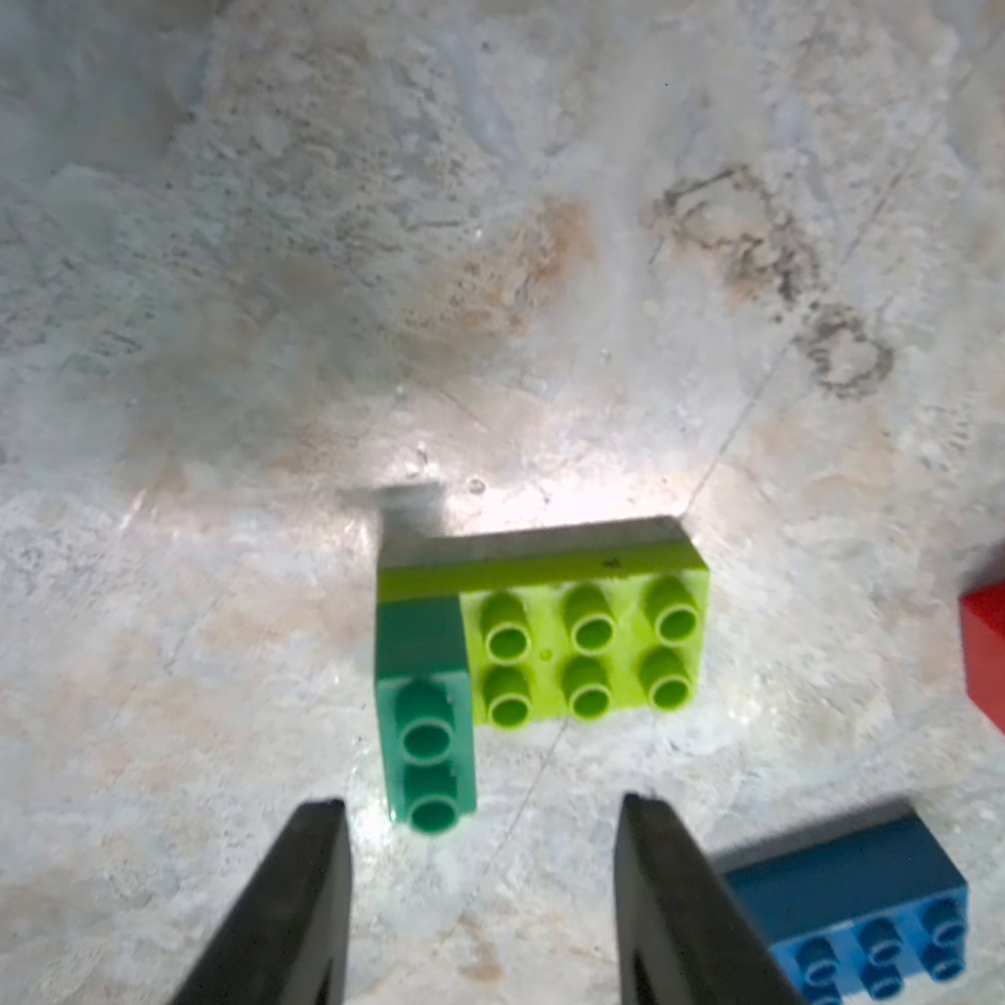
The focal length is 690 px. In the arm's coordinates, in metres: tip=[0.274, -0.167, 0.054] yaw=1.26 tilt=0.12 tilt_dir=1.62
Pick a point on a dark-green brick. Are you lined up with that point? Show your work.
Dark-green brick: pixel (424, 731)
Going straight down, the gripper lands at: (467, 731)
Error right in the image ≈ -0.007 m
Error up in the image ≈ 0.000 m
Image right, in the arm's axes = (cos(yaw), sin(yaw)) = (cos(1.26), sin(1.26)) = (0.306, 0.952)
Image up, in the arm's axes = (-sin(yaw), cos(yaw)) = (-0.952, 0.306)
Move = error right × image right + error up × image up = -0.007 × (0.306, 0.952) + 0.000 × (-0.952, 0.306) = (-0.002, -0.007) m
Target = tip + move = (0.274, -0.167) + (-0.002, -0.007) = (0.272, -0.174) m
Distance to move = √((-0.002)² + (-0.007)²) = 0.007 m
Lined up (within 0.02 m)? 0.007 < 0.02, so yes
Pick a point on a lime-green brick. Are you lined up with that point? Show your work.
Lime-green brick: pixel (586, 657)
Going straight down, the gripper lands at: (467, 731)
Error right in the image ≈ 0.025 m
Error up in the image ≈ -0.006 m (as if seen from straight overhead; perspective puts the point's pixel above the landing spot)
Image right, in the arm's axes = (cos(yaw), sin(yaw)) = (cos(1.26), sin(1.26)) = (0.306, 0.952)
Image up, in the arm's axes = (-sin(yaw), cos(yaw)) = (-0.952, 0.306)
Move = error right × image right + error up × image up = 0.025 × (0.306, 0.952) + (-0.006) × (-0.952, 0.306) = (0.013, 0.022) m
Target = tip + move = (0.274, -0.167) + (0.013, 0.022) = (0.287, -0.145) m
Distance to move = √(0.013² + 0.022²) = 0.026 m
Lined up (within 0.02 m)? 0.026 ≥ 0.02, so no
